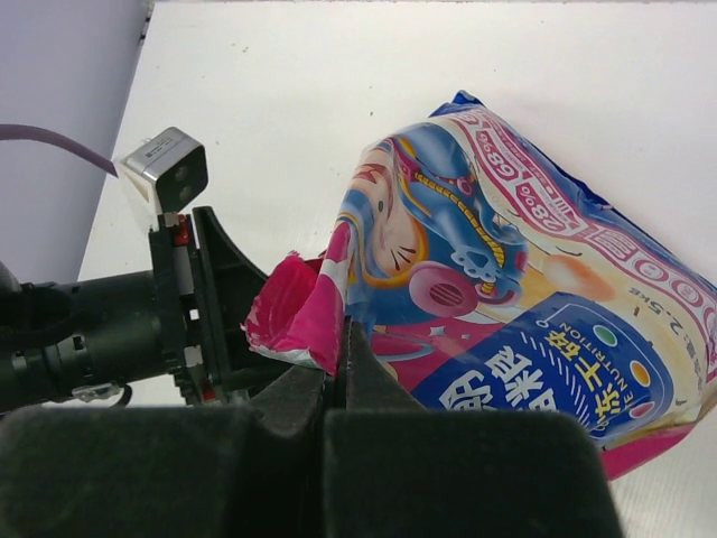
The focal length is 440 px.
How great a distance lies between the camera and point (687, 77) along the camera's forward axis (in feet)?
1.21

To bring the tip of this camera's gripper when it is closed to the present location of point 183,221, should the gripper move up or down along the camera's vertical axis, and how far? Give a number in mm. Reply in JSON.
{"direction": "up", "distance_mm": 46}

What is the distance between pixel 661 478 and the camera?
0.35m

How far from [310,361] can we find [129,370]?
0.491ft

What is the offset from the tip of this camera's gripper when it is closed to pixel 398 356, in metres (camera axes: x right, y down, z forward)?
(0.020, 0.013, 0.019)

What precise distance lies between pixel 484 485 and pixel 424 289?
17.2 centimetres

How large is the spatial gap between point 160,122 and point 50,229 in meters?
0.26

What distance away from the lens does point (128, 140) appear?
69.8 cm

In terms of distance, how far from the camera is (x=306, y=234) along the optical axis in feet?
1.72

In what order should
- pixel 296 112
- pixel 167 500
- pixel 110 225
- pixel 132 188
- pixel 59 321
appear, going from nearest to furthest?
pixel 167 500 → pixel 59 321 → pixel 132 188 → pixel 296 112 → pixel 110 225

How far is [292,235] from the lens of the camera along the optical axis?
1.748 feet

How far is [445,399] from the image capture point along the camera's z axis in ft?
0.55

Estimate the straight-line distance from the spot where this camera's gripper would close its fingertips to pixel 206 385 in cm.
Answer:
9.1

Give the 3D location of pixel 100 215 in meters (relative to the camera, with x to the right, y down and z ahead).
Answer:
(-0.426, -0.091, 0.711)

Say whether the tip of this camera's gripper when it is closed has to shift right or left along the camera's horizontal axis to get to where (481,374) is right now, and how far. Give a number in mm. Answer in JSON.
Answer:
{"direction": "right", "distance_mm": 55}

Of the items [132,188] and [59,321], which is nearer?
[59,321]

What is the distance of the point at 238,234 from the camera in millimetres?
571

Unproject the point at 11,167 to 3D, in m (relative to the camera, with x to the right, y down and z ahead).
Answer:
(-0.517, -0.153, 0.642)

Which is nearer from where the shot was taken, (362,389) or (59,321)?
(362,389)

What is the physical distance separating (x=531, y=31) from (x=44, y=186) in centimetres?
72.3

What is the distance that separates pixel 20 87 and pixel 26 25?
0.282ft

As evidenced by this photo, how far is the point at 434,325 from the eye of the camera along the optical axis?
19.0 cm

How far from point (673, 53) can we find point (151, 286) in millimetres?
450

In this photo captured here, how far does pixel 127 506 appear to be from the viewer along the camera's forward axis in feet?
0.10

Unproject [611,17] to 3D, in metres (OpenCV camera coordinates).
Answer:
(0.230, -0.234, 0.400)

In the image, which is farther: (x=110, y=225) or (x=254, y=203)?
(x=110, y=225)

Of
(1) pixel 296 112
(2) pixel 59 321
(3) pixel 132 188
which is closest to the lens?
(2) pixel 59 321
